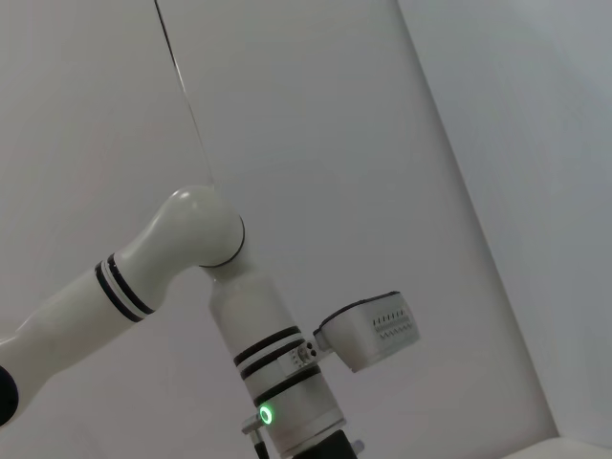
Less than 20 centimetres between the lens and the point at x=46, y=320?
No.
Does the point at x=507, y=422 or the point at x=571, y=231 sit farther from the camera?
point at x=507, y=422
Not the pixel distance, the real one: how far is the point at x=507, y=422 from the point at x=46, y=320? Give it in cm.
71.1
Less than 200 centimetres between the lens and the point at x=380, y=390?
Yes.
Say the depth of the point at x=197, y=15. Give it in cm.
89.1
What is the direct line distance between the point at x=120, y=113 and the point at x=197, y=15? Give it in cm.
19.3
distance from camera to the point at x=103, y=367? Give it in cm.
80.4
The point at x=120, y=113 — depth? Give it in cm.
85.4
